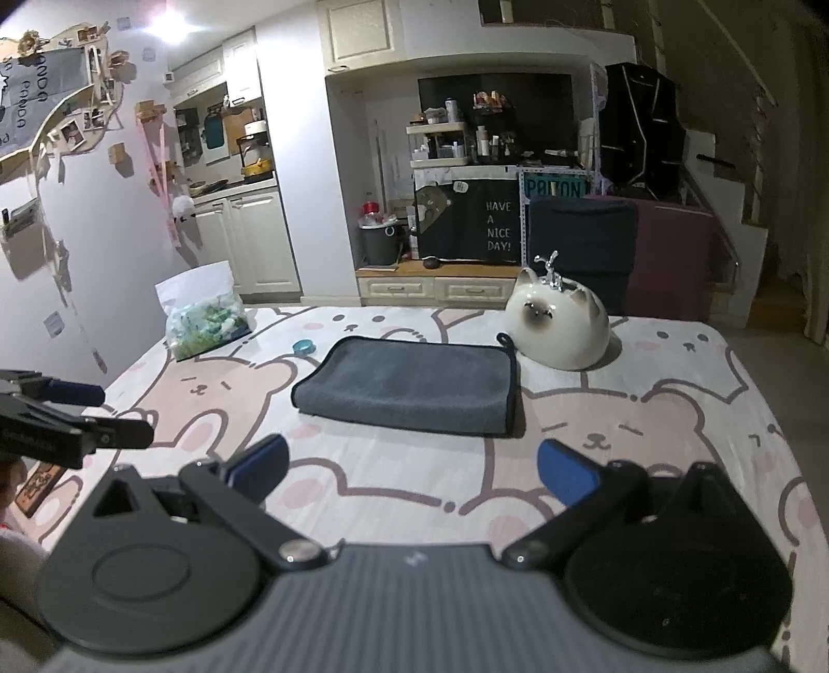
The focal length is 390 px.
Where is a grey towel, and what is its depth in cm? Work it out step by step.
Pixel: (453, 389)
Opposite edges: (296, 384), (517, 384)
Size in the image = 517 - 296 = 221 px
Actual size ≈ 30.5 cm
Distance from the camera = focal length * actual size / size in the image = 390 * 30.5 / 221 = 53.8 cm
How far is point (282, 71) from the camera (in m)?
1.730
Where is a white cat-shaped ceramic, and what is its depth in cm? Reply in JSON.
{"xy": [557, 321], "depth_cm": 51.4}
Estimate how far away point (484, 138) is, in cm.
186.1
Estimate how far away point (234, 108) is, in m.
2.027
